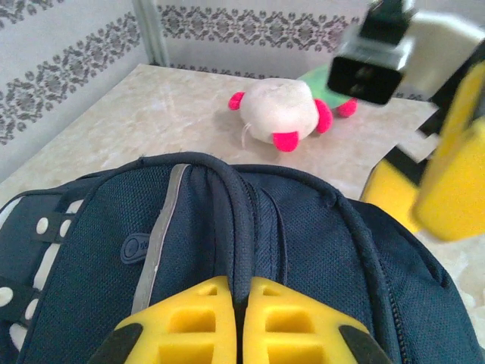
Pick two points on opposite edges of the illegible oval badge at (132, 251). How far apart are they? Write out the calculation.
True size ~ 1.3 cm
Edges: (131, 263), (136, 232)
Size in the image = sqrt((136 - 131)**2 + (263 - 232)**2) = 31 px
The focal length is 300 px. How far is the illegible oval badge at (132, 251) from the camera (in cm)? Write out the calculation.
Depth = focal length * true size / size in the image = 300 * 1.3 / 31 = 12.6 cm
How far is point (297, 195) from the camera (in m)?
0.137
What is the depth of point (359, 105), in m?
0.536
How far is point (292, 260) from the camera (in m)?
0.114
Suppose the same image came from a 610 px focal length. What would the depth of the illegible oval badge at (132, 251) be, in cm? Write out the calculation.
Depth = focal length * true size / size in the image = 610 * 1.3 / 31 = 25.6 cm
